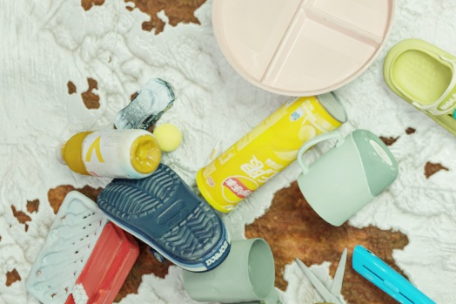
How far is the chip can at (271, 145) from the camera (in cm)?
105.0
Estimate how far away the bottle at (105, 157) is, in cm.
113.5
